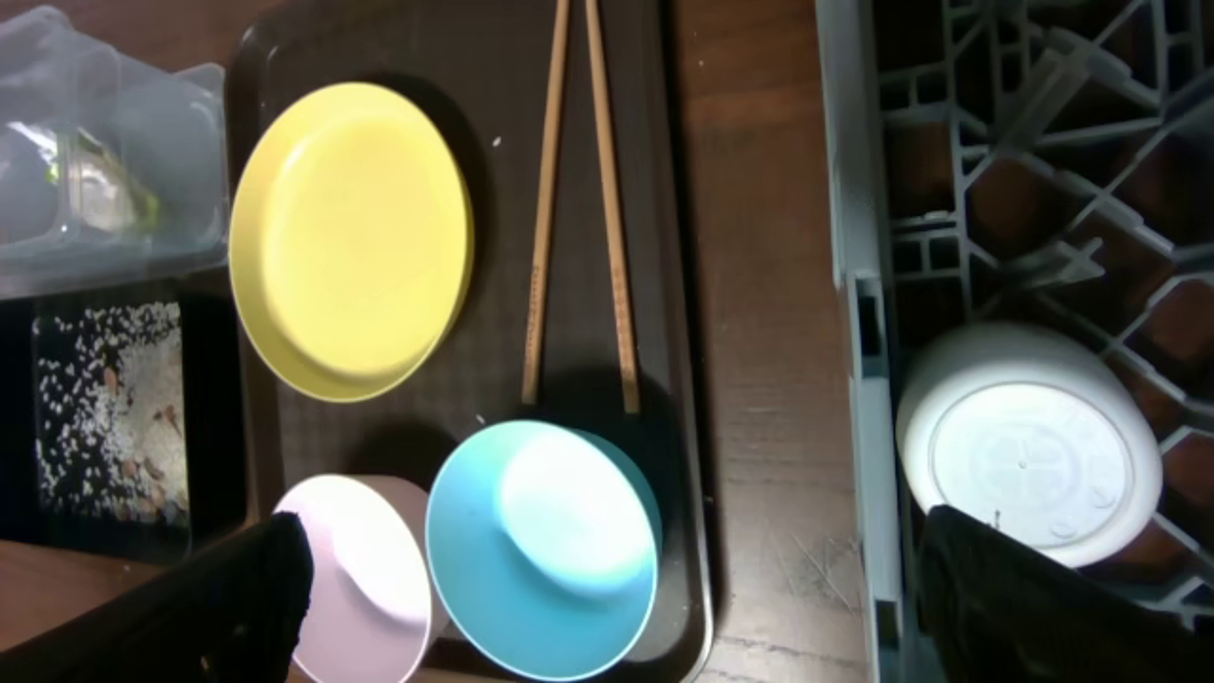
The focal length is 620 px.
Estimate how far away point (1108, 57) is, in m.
0.22
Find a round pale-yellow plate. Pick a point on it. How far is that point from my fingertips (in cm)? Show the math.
Where the fingertips would meet: pixel (599, 564), depth: about 9.5 cm
Round pale-yellow plate: pixel (351, 215), depth: about 37.5 cm
Ahead = object depth - fingertip depth = 37.5 - 9.5 = 28.0 cm
Right of the fingertips: about -15.2 cm
Down from the fingertips: about -11.0 cm
Straight-line distance = sqrt(ahead^2 + right^2 + down^2) = sqrt(28.0^2 + (-15.2)^2 + (-11.0)^2) = 33.7 cm
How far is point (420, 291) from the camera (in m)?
0.36
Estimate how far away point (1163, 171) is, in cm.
22.0
